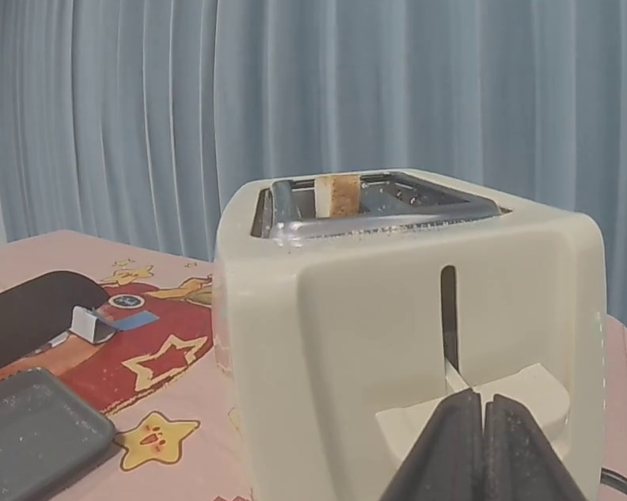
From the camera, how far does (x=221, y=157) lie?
1285mm

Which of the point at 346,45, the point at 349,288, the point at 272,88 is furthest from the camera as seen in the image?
the point at 272,88

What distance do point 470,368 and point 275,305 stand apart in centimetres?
5.7

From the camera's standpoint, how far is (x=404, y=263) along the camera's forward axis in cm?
10.1

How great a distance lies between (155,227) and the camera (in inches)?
68.50

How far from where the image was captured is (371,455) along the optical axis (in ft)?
0.347

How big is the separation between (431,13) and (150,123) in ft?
3.796

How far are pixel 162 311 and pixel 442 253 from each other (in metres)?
0.461

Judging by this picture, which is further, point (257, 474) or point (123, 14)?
point (123, 14)

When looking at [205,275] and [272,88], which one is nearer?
[205,275]

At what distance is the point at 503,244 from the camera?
103mm

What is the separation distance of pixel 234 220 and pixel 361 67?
0.909 meters

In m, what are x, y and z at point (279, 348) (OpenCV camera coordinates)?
(-0.008, 0.022, 0.098)

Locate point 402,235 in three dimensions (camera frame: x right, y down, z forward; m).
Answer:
(0.024, -0.004, 0.113)

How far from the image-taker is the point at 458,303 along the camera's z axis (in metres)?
0.105

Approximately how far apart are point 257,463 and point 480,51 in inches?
33.91

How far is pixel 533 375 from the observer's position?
110mm

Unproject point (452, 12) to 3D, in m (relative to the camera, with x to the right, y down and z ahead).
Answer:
(0.275, -0.532, 0.788)

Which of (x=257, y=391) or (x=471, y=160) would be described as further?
(x=471, y=160)

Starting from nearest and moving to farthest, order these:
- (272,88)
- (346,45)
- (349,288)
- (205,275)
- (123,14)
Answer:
(349,288) → (205,275) → (346,45) → (272,88) → (123,14)

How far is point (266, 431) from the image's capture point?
0.335ft

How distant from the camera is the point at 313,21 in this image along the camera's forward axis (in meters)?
1.066

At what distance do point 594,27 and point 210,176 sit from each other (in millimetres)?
1172
